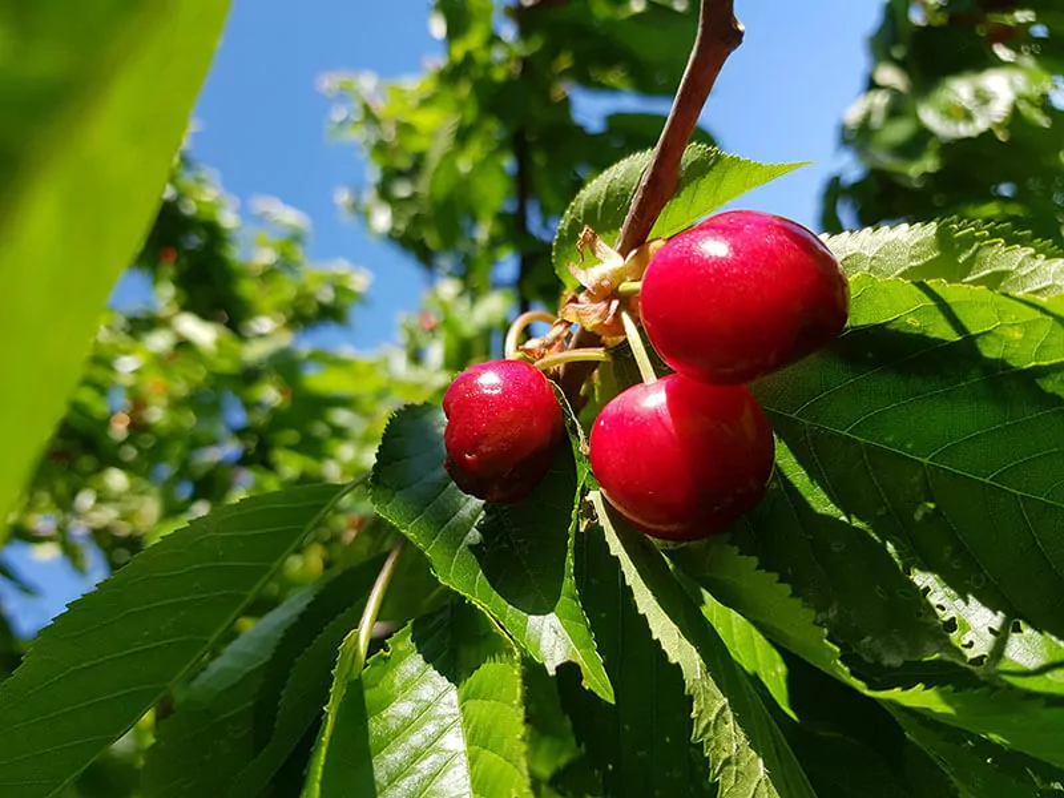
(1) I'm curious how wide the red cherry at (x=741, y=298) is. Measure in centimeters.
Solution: 2.4 cm.
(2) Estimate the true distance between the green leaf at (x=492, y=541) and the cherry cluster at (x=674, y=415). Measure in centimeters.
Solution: 3.0 cm.
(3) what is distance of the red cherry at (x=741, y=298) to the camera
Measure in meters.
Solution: 0.174 m.
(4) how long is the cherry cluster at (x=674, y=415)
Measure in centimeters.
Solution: 5.1 cm.
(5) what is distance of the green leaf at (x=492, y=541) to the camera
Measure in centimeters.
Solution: 19.1 cm.
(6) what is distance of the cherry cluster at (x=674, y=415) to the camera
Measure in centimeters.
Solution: 18.1 cm.
